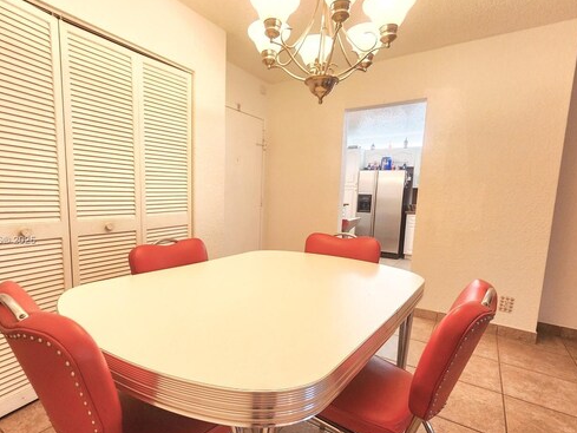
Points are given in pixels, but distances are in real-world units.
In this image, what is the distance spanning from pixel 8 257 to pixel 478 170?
130 inches

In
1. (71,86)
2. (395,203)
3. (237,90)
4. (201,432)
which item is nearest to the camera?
(201,432)

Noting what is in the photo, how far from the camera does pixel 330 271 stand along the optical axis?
5.09ft

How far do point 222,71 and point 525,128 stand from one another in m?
2.43

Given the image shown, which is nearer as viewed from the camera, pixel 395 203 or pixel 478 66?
pixel 478 66

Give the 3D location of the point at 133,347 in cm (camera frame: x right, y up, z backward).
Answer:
(-37, -31, -68)

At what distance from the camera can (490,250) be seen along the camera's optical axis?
2.75 meters

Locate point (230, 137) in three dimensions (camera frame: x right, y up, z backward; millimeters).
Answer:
(-625, 808, -3264)

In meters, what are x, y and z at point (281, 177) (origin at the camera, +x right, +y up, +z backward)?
(-0.11, 0.45, -3.77)

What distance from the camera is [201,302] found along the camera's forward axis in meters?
1.01

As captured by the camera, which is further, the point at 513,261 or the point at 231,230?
the point at 231,230

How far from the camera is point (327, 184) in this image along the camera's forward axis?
352 centimetres

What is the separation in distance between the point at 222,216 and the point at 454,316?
2.18m

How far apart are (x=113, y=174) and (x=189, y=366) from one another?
5.32 ft

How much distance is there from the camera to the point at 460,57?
2853 mm

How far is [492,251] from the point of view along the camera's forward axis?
2.75 metres

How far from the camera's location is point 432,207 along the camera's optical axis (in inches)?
117

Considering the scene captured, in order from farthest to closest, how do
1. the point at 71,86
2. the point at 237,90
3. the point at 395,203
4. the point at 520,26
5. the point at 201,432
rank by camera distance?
the point at 395,203 → the point at 237,90 → the point at 520,26 → the point at 71,86 → the point at 201,432

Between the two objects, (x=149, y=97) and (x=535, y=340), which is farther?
(x=535, y=340)

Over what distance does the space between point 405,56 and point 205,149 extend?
2017 mm

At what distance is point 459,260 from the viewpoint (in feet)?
9.42

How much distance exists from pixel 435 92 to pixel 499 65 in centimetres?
45

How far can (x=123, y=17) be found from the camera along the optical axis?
6.17ft
